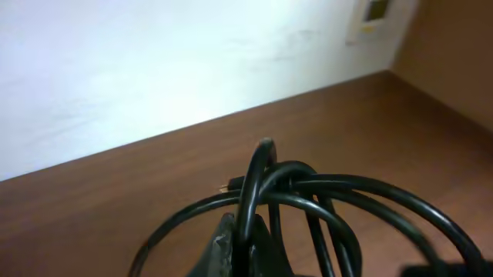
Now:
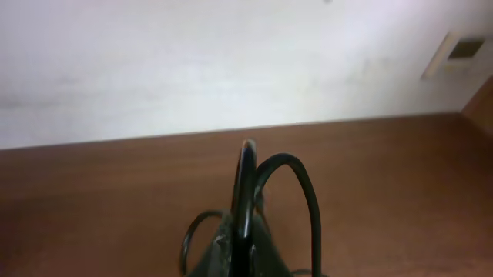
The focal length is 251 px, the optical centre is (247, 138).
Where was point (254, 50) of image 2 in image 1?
[172, 44]
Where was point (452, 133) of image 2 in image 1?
[383, 90]
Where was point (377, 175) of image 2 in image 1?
[322, 144]
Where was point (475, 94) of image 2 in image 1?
[396, 50]
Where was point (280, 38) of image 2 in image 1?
[196, 27]
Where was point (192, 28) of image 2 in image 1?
[94, 32]
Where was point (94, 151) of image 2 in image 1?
[18, 188]
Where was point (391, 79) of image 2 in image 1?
[318, 50]
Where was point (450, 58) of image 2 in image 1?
[365, 21]
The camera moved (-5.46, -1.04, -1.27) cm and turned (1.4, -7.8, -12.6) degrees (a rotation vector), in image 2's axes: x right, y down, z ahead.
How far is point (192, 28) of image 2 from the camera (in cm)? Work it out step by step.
Same point in image 1: (94, 32)
Lens distortion: small
Without the rotation = (94, 32) rotated by (-1.4, 7.8, 12.6) degrees = (162, 21)
Parallax in x = 162 - 192 = -30 px
Pixels from centre = 162 - 247 = -85 px
Depth = (focal length * move right - pixels from centre * move ahead) / parallax = (251 * (-5.46) - (-85) * (-1.27)) / (-30) = (-1370.46 - 107.95) / (-30) = -1478.41 / (-30) = 49.3 cm
